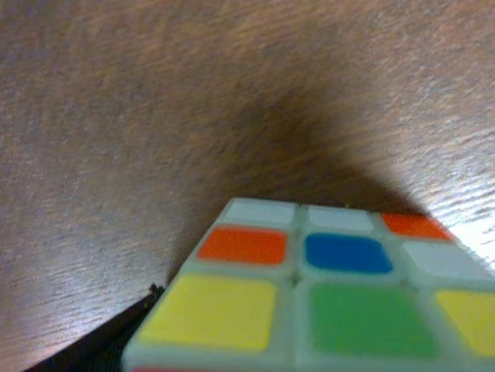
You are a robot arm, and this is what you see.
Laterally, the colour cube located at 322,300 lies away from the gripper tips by 4 mm to the right.
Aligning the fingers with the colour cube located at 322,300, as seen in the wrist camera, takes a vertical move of 34 mm up.
